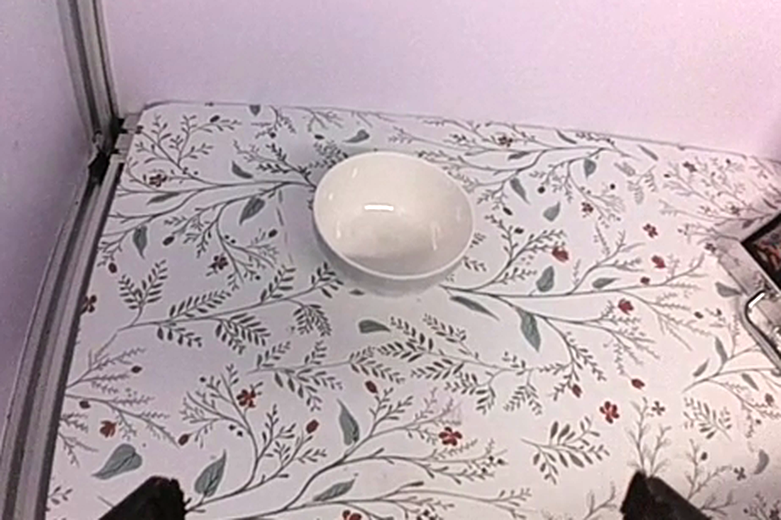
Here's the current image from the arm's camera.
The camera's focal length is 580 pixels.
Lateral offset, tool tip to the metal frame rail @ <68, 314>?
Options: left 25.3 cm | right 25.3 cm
left 25.3 cm
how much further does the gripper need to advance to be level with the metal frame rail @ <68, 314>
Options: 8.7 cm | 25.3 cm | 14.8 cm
25.3 cm
